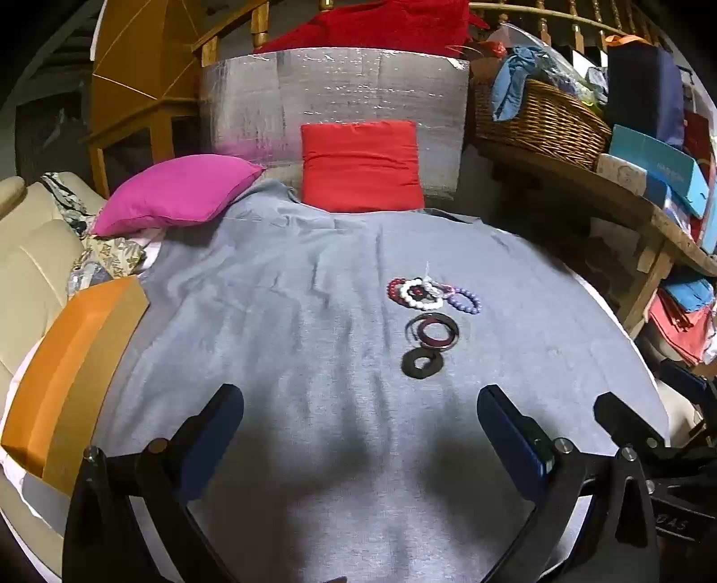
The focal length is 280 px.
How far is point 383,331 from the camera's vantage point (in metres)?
0.345

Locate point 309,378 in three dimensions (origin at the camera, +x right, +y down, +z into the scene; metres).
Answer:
(-0.052, 0.076, 0.290)

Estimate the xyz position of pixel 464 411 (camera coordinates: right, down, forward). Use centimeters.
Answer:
(10.8, 10.5, 25.1)

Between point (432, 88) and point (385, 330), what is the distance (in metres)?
0.944

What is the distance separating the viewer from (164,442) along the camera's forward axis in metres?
0.063

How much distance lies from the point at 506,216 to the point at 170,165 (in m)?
1.274

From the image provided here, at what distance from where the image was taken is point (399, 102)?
0.790 meters

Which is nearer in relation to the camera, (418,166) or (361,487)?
(361,487)

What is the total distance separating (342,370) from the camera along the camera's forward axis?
29.8cm

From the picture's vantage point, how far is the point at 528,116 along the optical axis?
493 millimetres

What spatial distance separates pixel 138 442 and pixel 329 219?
23.80 inches

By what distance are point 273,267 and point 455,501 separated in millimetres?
442

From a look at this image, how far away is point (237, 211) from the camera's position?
585 mm

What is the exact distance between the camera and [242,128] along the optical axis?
32.20 inches

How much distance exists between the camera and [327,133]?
2.672 feet

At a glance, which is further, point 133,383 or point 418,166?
point 418,166

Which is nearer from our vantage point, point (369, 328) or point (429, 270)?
point (369, 328)

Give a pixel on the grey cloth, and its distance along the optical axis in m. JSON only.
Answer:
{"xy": [278, 314], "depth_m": 0.372}
